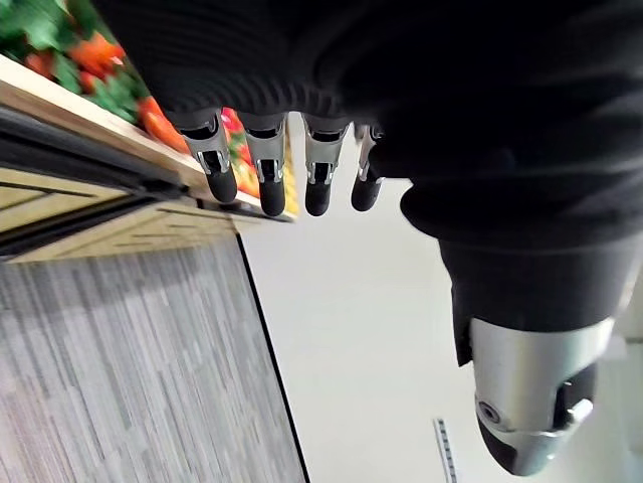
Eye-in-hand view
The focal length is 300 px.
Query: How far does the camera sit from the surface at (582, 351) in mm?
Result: That's 73 mm.
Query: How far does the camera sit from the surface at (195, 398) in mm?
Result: That's 1237 mm.
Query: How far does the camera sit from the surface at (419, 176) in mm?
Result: That's 63 mm.
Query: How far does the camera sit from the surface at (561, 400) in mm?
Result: That's 78 mm.
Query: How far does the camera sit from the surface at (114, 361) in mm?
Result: That's 930 mm.
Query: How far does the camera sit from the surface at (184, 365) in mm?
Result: That's 1216 mm.
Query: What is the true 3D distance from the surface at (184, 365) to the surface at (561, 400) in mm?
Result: The distance is about 1370 mm.
